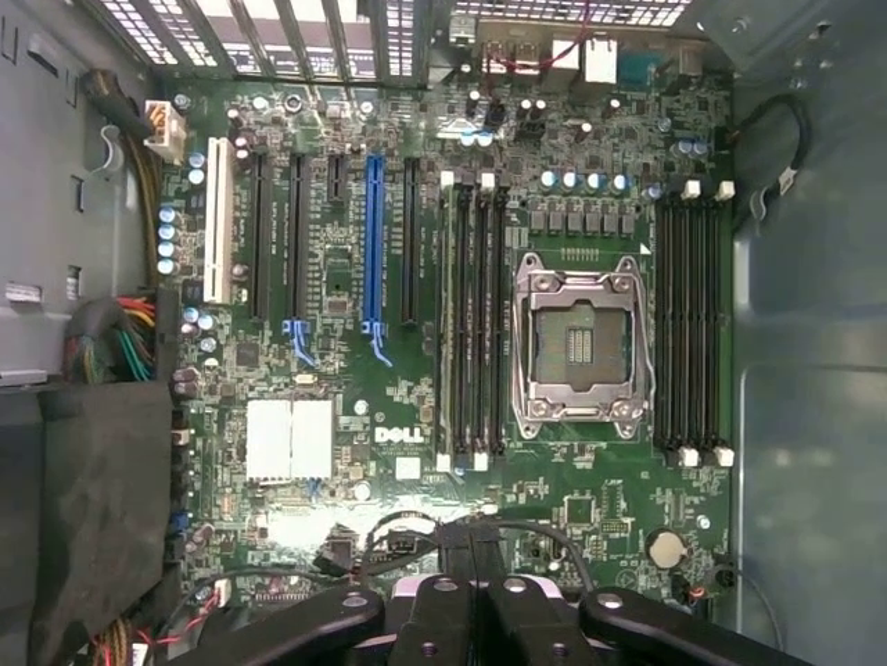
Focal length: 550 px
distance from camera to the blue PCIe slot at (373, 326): 289 millimetres.
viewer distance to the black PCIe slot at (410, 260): 304 millimetres.
